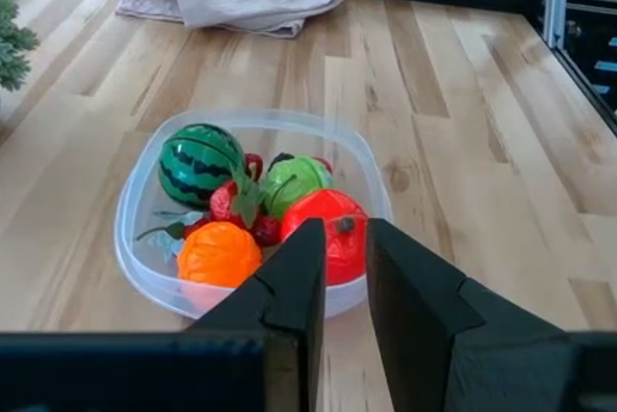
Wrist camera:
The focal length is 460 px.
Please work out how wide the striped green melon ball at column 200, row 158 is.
2.3 inches.
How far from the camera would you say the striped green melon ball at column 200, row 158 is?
12.1 inches.
